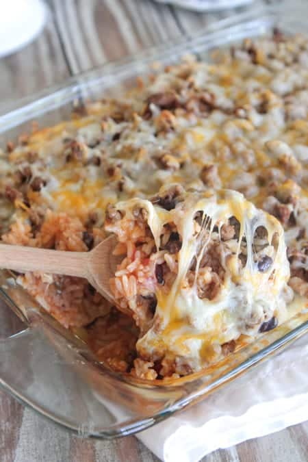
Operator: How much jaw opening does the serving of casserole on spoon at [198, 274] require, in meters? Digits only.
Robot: 0.082
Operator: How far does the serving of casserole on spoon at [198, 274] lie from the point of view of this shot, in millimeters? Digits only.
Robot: 398
